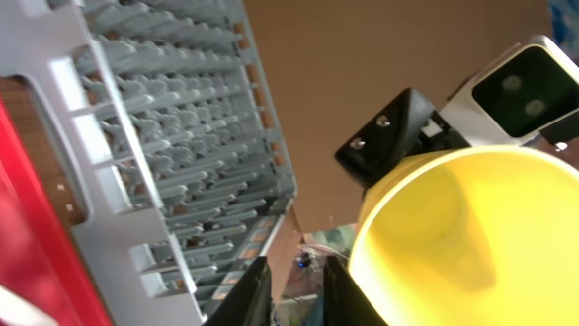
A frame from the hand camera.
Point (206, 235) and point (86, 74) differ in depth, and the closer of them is point (86, 74).
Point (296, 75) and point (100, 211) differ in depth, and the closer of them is point (100, 211).
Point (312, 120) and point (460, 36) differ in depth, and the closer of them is point (460, 36).
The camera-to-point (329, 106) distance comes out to 36.4 inches.
